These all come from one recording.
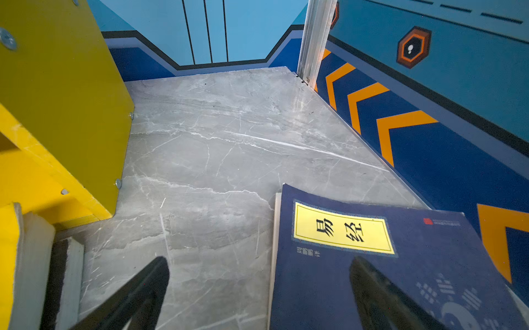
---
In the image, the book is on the right.
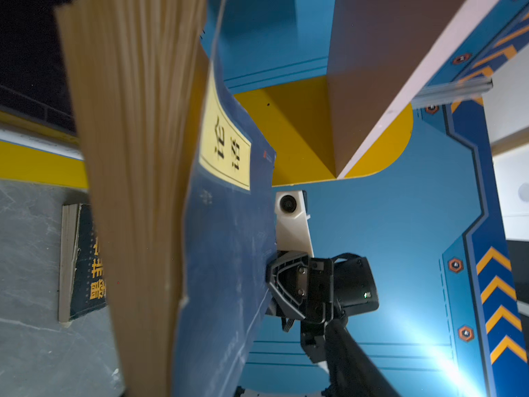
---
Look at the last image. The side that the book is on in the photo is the left.
